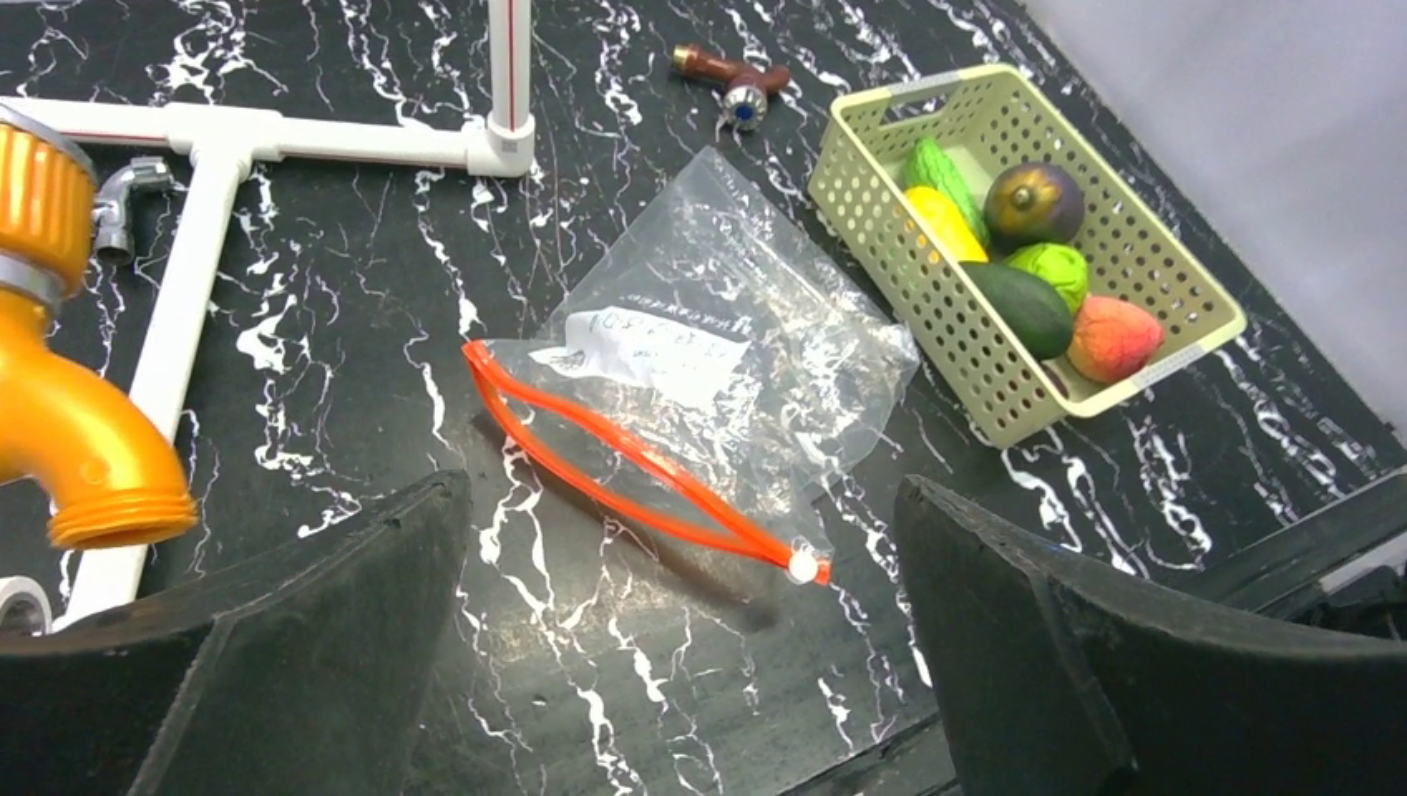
so where's the avocado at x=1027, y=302 relative to the camera? x, y, z please, in m, axes x right, y down, z forward.
[0.226, -0.069, 0.478]

Roughly where is the orange tap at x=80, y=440 relative to the camera, in m? Use x right, y down, z forward for the axes and give x, y, z.
[-0.103, 0.006, 0.119]

